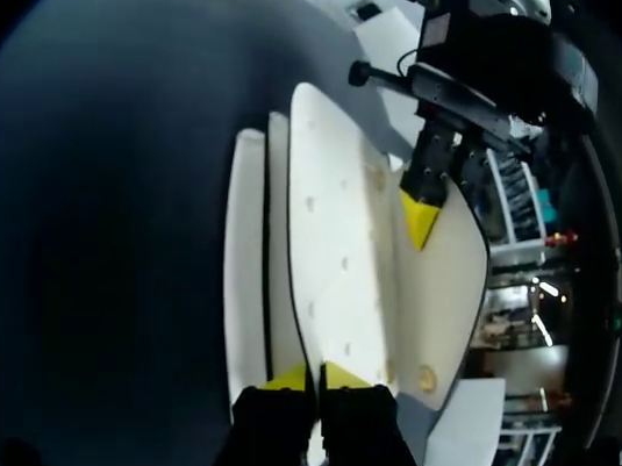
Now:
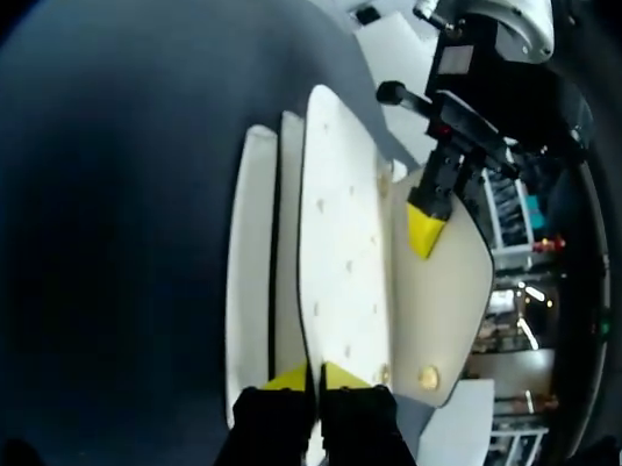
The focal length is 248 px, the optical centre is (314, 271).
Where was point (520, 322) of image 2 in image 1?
[534, 318]
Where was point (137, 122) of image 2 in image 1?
[131, 132]
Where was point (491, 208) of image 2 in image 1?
[503, 203]
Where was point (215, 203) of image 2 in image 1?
[206, 205]
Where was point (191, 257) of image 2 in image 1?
[183, 257]
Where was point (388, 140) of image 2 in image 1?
[390, 136]
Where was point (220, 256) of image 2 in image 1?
[211, 255]
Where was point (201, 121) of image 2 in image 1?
[192, 127]
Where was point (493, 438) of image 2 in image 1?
[505, 437]
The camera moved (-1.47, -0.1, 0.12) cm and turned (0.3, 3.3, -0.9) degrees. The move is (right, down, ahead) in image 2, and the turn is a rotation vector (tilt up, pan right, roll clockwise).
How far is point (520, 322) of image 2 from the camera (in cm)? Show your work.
Same point in image 1: (534, 318)
Lens distortion: too large to triangulate
Depth by eye ≈ 273.1 cm
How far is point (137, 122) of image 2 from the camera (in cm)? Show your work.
Same point in image 1: (131, 132)
Lens distortion: too large to triangulate
Depth by eye ≈ 8.8 cm
